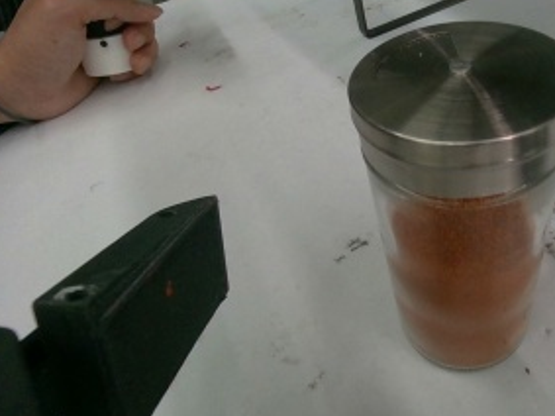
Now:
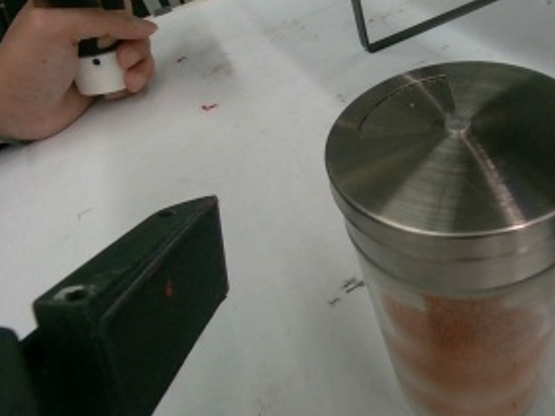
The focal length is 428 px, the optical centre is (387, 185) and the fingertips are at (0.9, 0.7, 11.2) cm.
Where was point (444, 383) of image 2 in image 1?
[446, 305]
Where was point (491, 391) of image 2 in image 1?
[487, 313]
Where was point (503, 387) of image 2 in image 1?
[498, 309]
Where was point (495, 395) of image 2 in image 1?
[491, 318]
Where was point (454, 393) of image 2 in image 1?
[454, 315]
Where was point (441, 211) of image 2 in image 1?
[447, 127]
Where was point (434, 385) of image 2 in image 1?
[437, 309]
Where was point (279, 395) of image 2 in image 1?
[291, 338]
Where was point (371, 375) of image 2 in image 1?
[377, 320]
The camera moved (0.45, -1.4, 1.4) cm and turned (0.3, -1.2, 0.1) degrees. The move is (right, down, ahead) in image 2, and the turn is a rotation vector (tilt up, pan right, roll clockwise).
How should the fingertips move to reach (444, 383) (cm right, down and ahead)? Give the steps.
Match in image 1: (446, 305)
Lens distortion: small
Without the rotation = (446, 305) rotated by (-0.3, 1.2, -0.1) degrees = (455, 308)
Disparity in y = 308 − 383 = -75 px
Pixels from centre = 308 − 185 = 123 px
Depth = (focal length × move down − pixels from centre × move ahead) ÷ disparity = (428 × (-1.4) − 123 × 1.4) ÷ (-75) = (-599.2 − 172.2) ÷ (-75) = -771.4 ÷ (-75) = 10.3 cm
Right of the camera = (x − centre x) × depth ÷ focal length = (444 − 387) × 10.3 ÷ 428 = 1.4 cm
Down from the camera = (y − centre y) × depth ÷ focal length = (383 − 185) × 10.3 ÷ 428 = 4.8 cm
From the fingertips = (right, down, depth) − fingertips = (1.4, 4.8, 10.3) − (0.9, 0.7, 11.2) = (0.5, 4.1, -0.9) cm
Would closing now pinch that exact spot? no
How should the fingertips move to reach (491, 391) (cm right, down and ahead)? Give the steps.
Match in image 1: (487, 313)
Lens distortion: small
Without the rotation = (487, 313) rotated by (-0.3, 1.2, -0.1) degrees = (497, 316)
Disparity in y = 316 − 391 = -75 px
Pixels from centre = 316 − 185 = 131 px
Depth = (focal length × move down − pixels from centre × move ahead) ÷ disparity = (428 × (-1.4) − 131 × 1.4) ÷ (-75) = (-599.2 − 183.4) ÷ (-75) = -782.6 ÷ (-75) = 10.4 cm
Right of the camera = (x − centre x) × depth ÷ focal length = (491 − 387) × 10.4 ÷ 428 = 2.5 cm
Down from the camera = (y − centre y) × depth ÷ focal length = (391 − 185) × 10.4 ÷ 428 = 5.0 cm
From the fingertips = (right, down, depth) − fingertips = (2.5, 5.0, 10.4) − (0.9, 0.7, 11.2) = (1.6, 4.3, -0.8) cm
Would closing now pinch that exact spot? no
